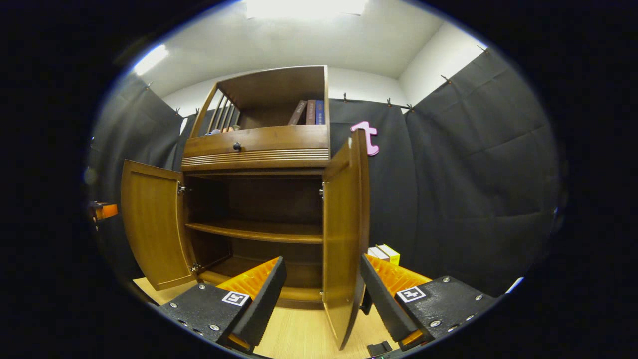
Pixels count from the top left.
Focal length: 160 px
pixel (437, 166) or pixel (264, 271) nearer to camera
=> Pixel (264, 271)
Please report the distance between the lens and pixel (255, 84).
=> 64.5 cm
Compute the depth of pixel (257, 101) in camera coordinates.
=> 81.0 cm
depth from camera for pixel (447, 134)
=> 72.2 cm
